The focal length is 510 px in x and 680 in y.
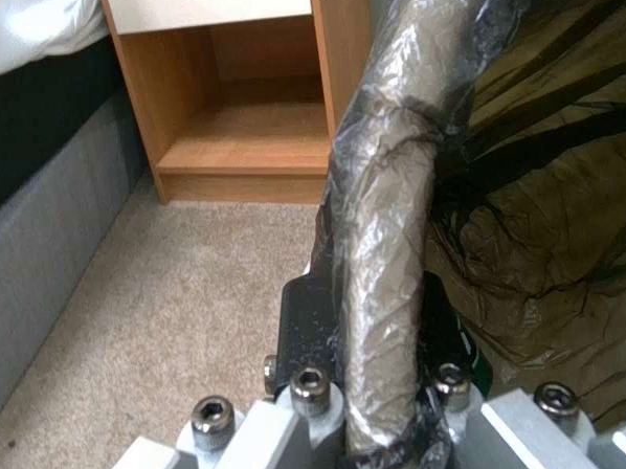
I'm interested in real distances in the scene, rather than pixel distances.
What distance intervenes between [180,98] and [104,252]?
0.24 meters

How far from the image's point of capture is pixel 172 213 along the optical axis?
0.88 metres

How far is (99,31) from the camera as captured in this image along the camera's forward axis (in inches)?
31.12

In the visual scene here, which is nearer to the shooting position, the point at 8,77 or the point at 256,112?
the point at 8,77

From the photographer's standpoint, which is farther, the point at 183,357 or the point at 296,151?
the point at 296,151

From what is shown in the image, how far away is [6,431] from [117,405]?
0.490ft

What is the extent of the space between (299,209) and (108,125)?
34.3cm

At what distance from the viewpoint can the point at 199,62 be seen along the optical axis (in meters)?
0.97

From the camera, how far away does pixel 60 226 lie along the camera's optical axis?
2.495ft

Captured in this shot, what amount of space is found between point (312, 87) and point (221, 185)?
0.23 m

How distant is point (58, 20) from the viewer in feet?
2.31

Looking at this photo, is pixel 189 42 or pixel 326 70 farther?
pixel 189 42

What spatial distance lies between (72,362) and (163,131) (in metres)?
0.33

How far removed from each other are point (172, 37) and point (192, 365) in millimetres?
462

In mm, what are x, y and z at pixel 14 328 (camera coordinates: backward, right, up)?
(-685, -406, -95)

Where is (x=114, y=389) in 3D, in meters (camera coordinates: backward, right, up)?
(-0.651, -0.255, -0.150)

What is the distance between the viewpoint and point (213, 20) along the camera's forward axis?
71.1cm

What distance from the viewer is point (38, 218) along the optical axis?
719mm

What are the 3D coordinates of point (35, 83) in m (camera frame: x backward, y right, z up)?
(-0.714, -0.395, 0.161)

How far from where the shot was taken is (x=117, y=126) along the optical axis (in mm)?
876

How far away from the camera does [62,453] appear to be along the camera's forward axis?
606mm
